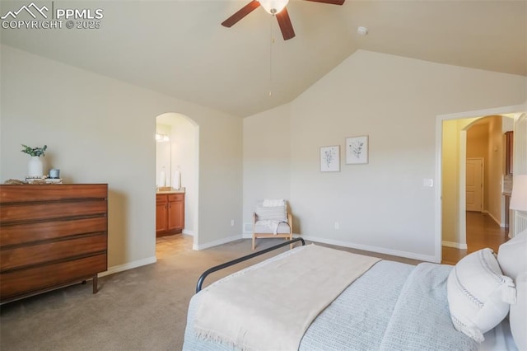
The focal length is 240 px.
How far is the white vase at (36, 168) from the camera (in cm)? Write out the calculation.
Edges: (36, 156), (36, 178)
Real size ≈ 22.2 cm
Size in the image = 178 − 156 = 22 px
Depth = focal length × real size ÷ size in the image = 240 × 22.2 ÷ 22 = 242.2 cm
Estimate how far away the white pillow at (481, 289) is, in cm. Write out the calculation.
Edges: (481, 249), (481, 342)
Real size ≈ 38.8 cm
Size in the image = 342 − 249 = 93 px
Depth = focal length × real size ÷ size in the image = 240 × 38.8 ÷ 93 = 100.1 cm
